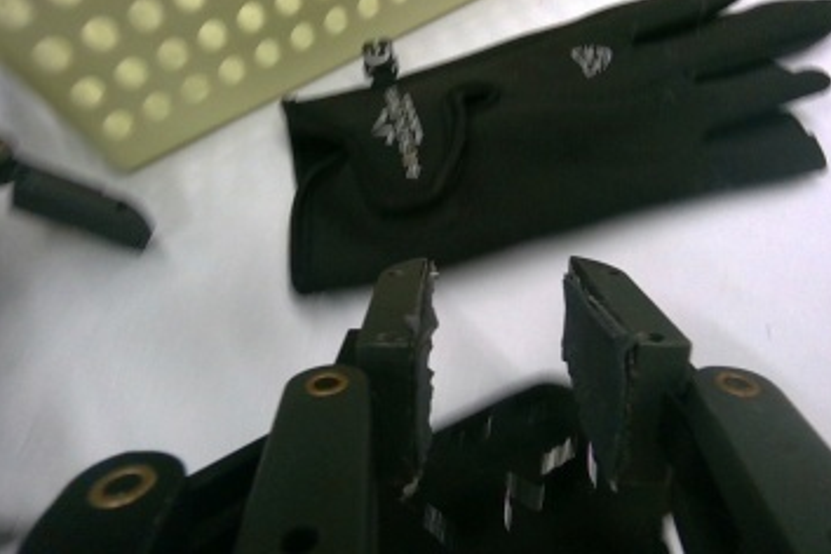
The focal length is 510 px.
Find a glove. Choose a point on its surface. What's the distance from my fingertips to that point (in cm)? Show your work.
Where the fingertips would meet: pixel (494, 301), depth ≈ 11.2 cm
Glove: pixel (611, 116), depth ≈ 17.5 cm
Forward = object depth − fingertip depth = 17.5 − 11.2 = 6.3 cm
Right of the fingertips ≈ 4.5 cm
Down from the fingertips ≈ -6.0 cm
Distance = √(forward² + right² + down²) = √(6.3² + 4.5² + (-6.0)²) = 9.8 cm
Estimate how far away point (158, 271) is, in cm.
18.0
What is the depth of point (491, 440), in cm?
13.4
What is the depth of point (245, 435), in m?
0.15
